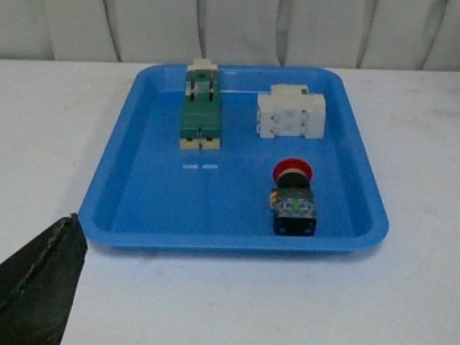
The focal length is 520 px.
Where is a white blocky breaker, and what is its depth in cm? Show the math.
Location: (292, 113)
Edge pixels: (258, 110), (326, 112)
Span in the image = √((326 - 258)² + (112 - 110)²) = 68 px
Actual span ≈ 7.6 cm
Distance from the camera = focal length · actual span / span in the image = 520 · 7.6 / 68 = 58.1 cm
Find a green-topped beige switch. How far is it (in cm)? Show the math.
Location: (201, 105)
Edge pixels: (183, 105), (220, 105)
Span in the image = 220 - 183 = 37 px
Actual span ≈ 4.2 cm
Distance from the camera = focal length · actual span / span in the image = 520 · 4.2 / 37 = 59.0 cm
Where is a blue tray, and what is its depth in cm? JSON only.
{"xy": [149, 209], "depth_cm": 49.6}
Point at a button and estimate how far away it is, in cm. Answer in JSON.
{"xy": [293, 197], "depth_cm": 46.4}
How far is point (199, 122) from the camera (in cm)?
57.6
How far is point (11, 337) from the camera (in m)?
0.07
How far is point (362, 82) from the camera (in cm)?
72.8
